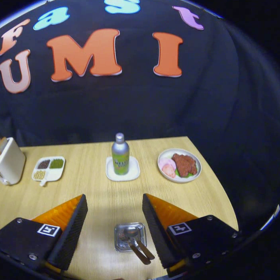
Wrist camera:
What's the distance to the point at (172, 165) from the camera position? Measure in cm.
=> The depth is 53 cm.
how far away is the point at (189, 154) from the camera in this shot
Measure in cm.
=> Roughly 59 cm from the viewpoint.
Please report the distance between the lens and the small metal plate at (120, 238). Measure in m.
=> Around 0.25 m.
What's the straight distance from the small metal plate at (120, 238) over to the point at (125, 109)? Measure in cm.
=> They're about 67 cm apart.
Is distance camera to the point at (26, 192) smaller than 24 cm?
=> No
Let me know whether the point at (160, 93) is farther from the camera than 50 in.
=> No
